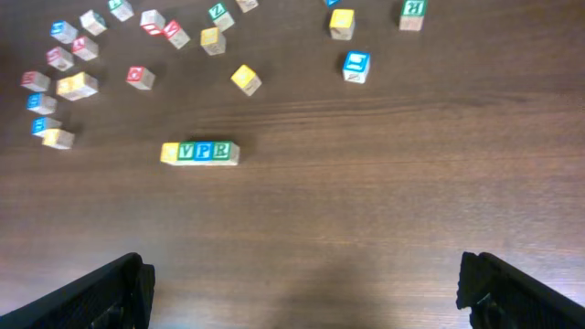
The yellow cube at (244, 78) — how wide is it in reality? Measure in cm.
4.3

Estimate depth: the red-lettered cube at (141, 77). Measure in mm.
534

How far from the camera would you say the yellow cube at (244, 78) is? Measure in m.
0.468

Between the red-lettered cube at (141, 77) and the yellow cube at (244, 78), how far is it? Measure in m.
0.209

